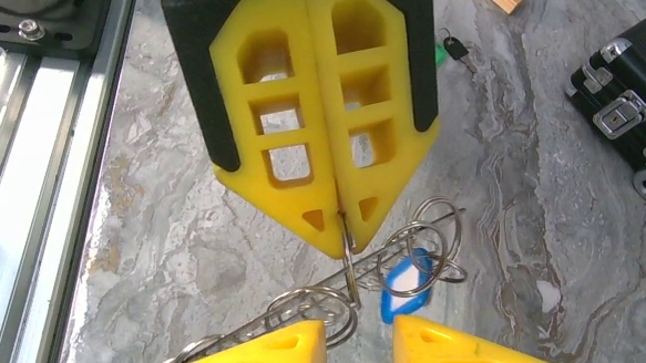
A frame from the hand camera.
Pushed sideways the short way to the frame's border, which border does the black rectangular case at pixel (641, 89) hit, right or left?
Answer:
right
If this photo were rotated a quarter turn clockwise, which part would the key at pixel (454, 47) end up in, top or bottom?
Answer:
bottom
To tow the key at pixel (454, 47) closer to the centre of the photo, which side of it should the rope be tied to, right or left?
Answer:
left
